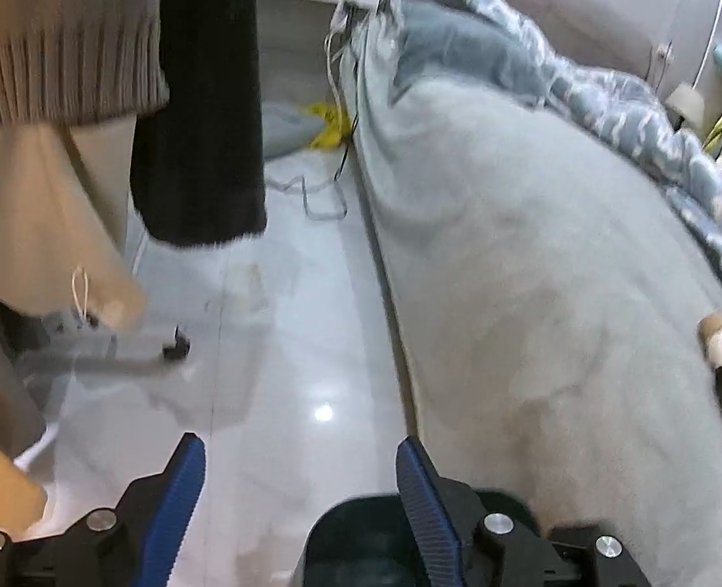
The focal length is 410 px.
Could you estimate how far the spot at pixel (54, 480) is from the camera? In inches, please. About 16.9 inches.
Could you estimate how far the spot at pixel (219, 18) is from the camera? In inches, please. About 11.6 inches.
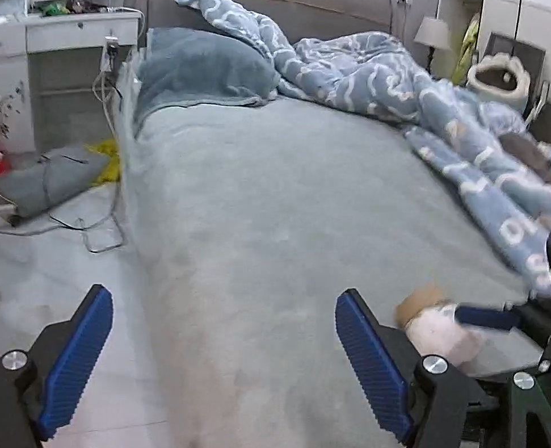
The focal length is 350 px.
Could you estimate how far the spot at pixel (429, 159) is from the camera? In inches, please. About 26.4 inches.
Could you estimate how far the spot at pixel (395, 363) is from the camera? In inches, please. About 3.4 inches.
